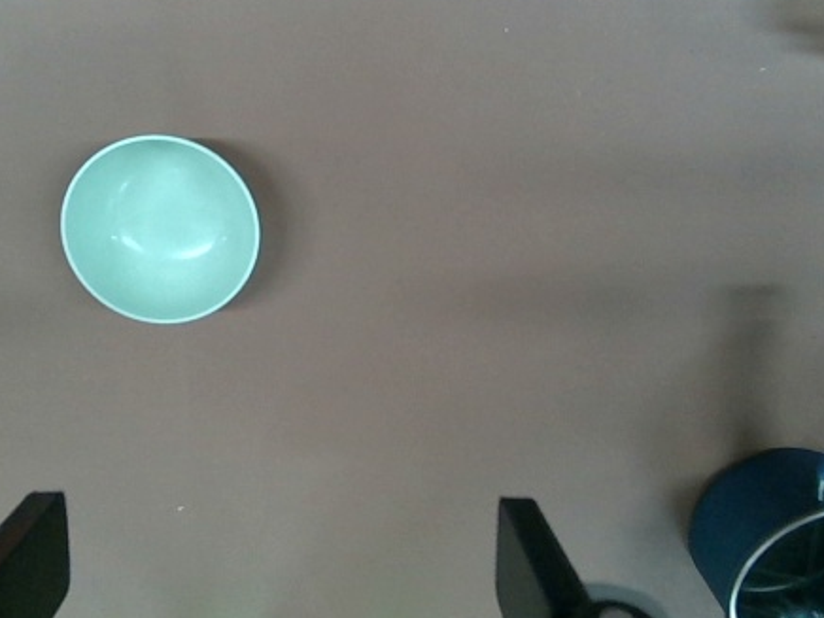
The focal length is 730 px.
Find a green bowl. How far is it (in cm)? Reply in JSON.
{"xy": [157, 216], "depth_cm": 55.7}
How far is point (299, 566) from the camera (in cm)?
66.8
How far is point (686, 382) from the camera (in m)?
0.61
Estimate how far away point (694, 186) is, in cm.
56.0
